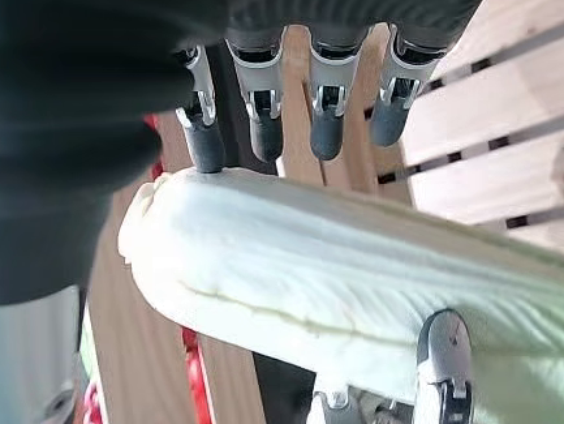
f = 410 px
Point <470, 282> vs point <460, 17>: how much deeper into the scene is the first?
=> 6.3 centimeters
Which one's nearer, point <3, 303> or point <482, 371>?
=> point <3, 303>
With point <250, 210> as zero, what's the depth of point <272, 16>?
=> -7.5 centimeters
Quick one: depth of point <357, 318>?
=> 15.1 centimeters
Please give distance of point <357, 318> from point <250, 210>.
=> 5.8 centimeters
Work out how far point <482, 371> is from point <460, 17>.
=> 13.0 centimeters
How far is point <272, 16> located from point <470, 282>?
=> 12.2 centimeters
